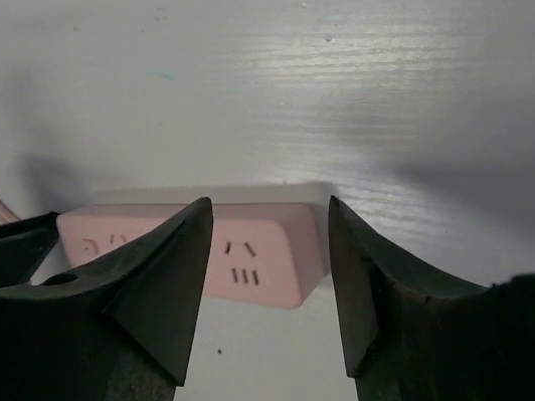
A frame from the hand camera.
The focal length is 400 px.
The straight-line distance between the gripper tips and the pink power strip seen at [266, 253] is 0.035 metres.
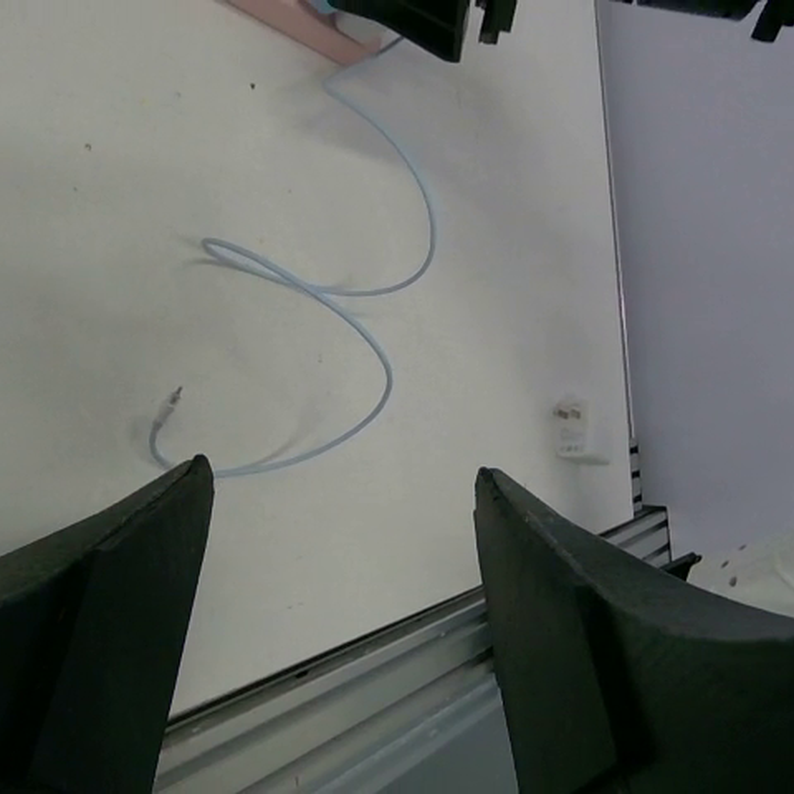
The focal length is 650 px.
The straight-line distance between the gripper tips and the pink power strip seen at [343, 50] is 0.363 metres.
